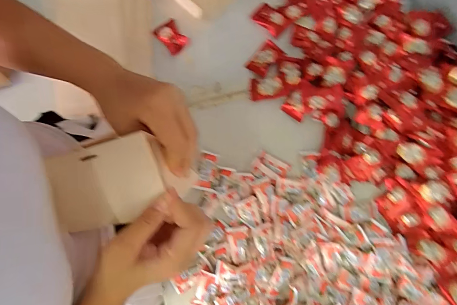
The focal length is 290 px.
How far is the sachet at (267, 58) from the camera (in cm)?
61.4
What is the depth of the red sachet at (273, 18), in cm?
63.1
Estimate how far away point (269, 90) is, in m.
0.59
